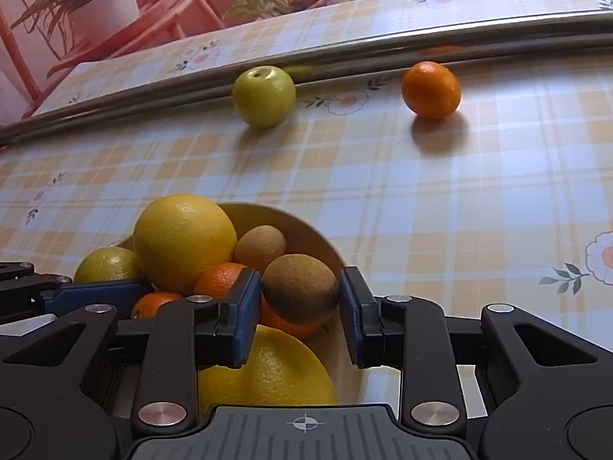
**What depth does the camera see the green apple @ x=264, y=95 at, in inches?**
13.0 in

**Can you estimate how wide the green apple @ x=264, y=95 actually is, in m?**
0.046 m

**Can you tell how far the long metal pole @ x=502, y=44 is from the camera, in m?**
0.298 m

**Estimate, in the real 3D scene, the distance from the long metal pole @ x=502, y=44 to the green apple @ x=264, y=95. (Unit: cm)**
17.5 cm

